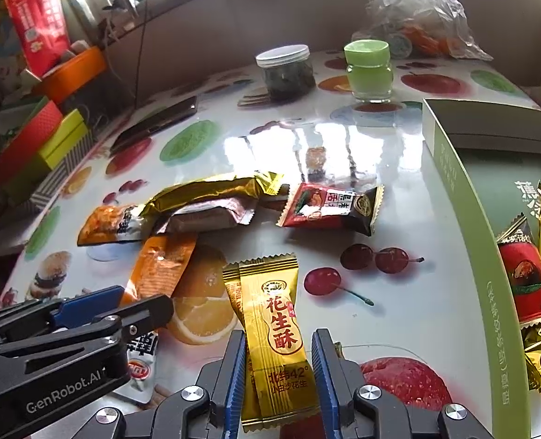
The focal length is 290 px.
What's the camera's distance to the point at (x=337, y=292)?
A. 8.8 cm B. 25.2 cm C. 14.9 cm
C. 14.9 cm

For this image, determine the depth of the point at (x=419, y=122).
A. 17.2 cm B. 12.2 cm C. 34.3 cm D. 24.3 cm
D. 24.3 cm

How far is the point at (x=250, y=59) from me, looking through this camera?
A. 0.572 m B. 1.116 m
A. 0.572 m

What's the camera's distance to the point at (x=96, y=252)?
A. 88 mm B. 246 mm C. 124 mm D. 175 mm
B. 246 mm

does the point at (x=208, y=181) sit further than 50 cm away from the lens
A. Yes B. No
B. No

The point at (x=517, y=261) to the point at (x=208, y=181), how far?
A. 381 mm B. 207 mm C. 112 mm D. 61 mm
B. 207 mm

